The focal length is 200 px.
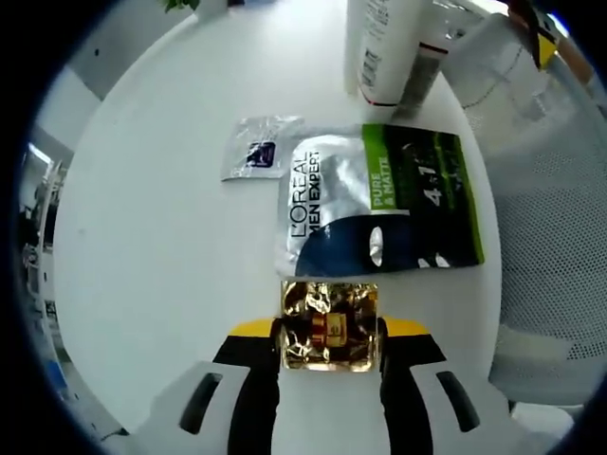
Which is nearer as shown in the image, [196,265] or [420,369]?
[420,369]

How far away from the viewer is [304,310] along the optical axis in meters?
0.12

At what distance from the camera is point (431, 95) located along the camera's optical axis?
0.518ft

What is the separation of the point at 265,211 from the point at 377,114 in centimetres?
11.1

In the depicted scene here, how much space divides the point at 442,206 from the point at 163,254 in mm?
232

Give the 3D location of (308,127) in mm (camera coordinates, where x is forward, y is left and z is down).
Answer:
(149, 12, -88)

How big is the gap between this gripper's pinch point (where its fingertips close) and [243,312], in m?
0.05

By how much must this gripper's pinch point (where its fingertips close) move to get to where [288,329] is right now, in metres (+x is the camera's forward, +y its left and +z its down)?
(-0.005, 0.020, 0.012)

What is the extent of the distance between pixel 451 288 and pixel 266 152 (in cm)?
17.7

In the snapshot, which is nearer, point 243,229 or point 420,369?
point 420,369

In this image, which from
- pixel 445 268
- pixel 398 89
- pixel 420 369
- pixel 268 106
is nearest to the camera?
pixel 420 369

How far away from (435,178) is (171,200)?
0.747ft

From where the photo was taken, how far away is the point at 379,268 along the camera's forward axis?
0.12 m

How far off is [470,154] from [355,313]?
0.581ft

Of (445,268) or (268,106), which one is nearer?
(445,268)

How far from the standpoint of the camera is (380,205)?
0.13m

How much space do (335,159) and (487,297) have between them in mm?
167

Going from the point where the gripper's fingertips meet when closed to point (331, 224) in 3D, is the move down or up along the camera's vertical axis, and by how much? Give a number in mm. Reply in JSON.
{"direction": "up", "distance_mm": 57}

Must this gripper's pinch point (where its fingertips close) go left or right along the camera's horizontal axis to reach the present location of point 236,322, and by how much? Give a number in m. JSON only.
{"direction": "left", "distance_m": 0.059}

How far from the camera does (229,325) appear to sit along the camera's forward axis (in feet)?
0.40

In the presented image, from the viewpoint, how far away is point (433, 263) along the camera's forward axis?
0.405 ft

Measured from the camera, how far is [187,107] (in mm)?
167

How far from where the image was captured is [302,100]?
15.7 cm

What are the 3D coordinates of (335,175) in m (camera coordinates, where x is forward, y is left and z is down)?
(0.138, -0.009, -0.041)

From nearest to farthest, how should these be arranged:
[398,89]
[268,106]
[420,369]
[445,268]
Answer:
[420,369]
[398,89]
[445,268]
[268,106]

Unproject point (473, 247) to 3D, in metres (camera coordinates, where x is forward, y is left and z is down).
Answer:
(0.125, -0.118, 0.011)

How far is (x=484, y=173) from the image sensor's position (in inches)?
5.48
